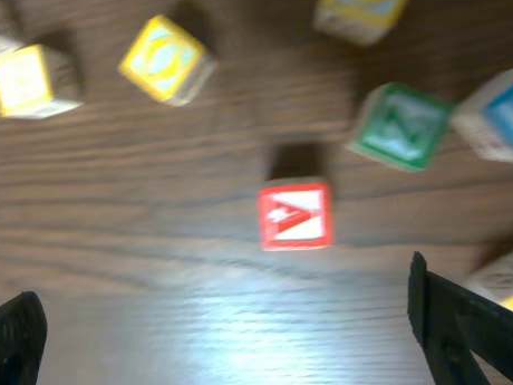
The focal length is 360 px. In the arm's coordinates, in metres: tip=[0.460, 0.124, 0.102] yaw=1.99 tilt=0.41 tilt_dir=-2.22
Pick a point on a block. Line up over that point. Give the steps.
Block: at (294, 215)
Going straight down, the gripper lands at: (257, 232)
Gap right in the picture ≈ 0.020 m
Gap up in the picture ≈ 0.015 m
Picture right, in the arm's axes = (cos(yaw), sin(yaw)) = (cos(1.99), sin(1.99)) = (-0.407, 0.913)
Picture up, in the arm's axes = (-sin(yaw), cos(yaw)) = (-0.913, -0.407)
Move = gap right * picture right + gap up * picture up = 0.020 * (-0.407, 0.913) + 0.015 * (-0.913, -0.407) = (-0.022, 0.012) m
Goal = tip + move = (0.460, 0.124) + (-0.022, 0.012) = (0.438, 0.136) m
Distance to move = sqrt((-0.022)^2 + 0.012^2) = 0.025 m
Lined up before moving (within 0.02 m)? 0.025 >= 0.02, so no
